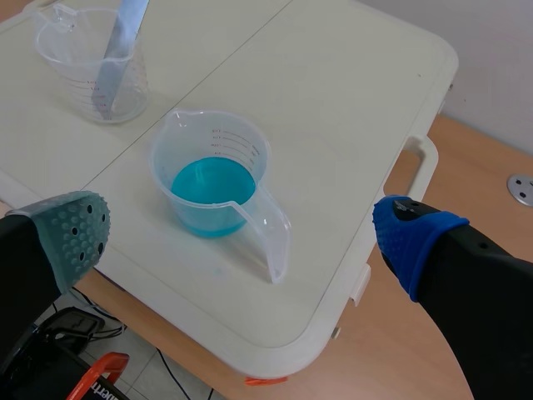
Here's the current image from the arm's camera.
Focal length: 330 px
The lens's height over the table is 0.307 m.
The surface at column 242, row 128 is 0.084 m above the table.
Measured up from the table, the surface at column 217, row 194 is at 0.020 m.
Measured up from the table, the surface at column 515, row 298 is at 0.248 m.
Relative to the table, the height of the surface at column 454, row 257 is 0.236 m.
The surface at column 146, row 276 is 0.000 m above the table.
